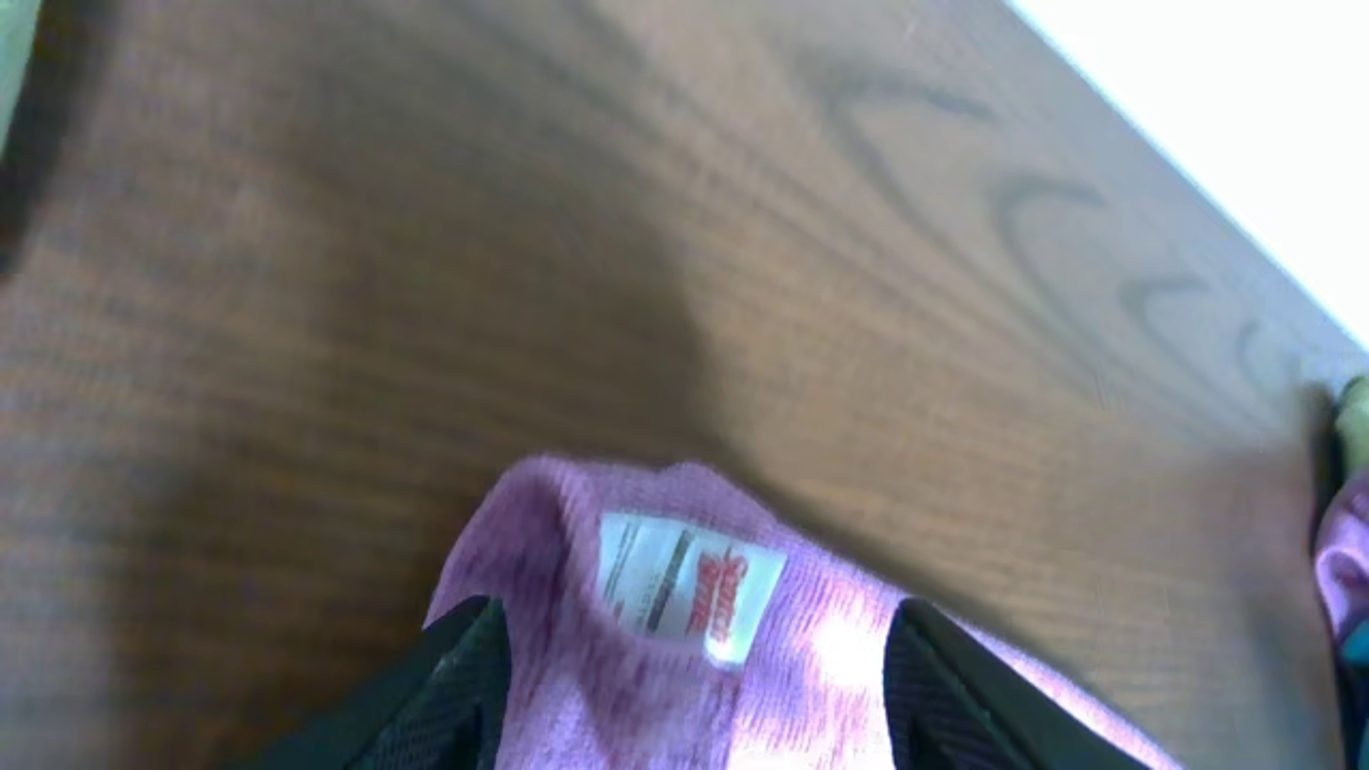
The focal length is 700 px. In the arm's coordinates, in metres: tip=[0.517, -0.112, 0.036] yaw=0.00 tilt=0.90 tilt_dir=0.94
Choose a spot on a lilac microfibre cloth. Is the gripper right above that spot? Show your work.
Lilac microfibre cloth: at (625, 702)
Going straight down, the gripper lands at: (620, 621)
Gap right in the image ≈ 0.003 m
Gap up in the image ≈ -0.012 m
Image right, in the arm's axes = (cos(yaw), sin(yaw)) = (cos(0.00), sin(0.00)) = (1.000, 0.000)
Image up, in the arm's axes = (-sin(yaw), cos(yaw)) = (0.000, 1.000)
Move = gap right × image right + gap up × image up = 0.003 × (1.000, 0.000) + (-0.012) × (0.000, 1.000) = (0.003, -0.012) m
Target = tip + move = (0.517, -0.112) + (0.003, -0.012) = (0.520, -0.124) m
Length of the move = √(0.003² + (-0.012)²) = 0.012 m
Lined up (within 0.02 m)? 0.012 < 0.02, so yes
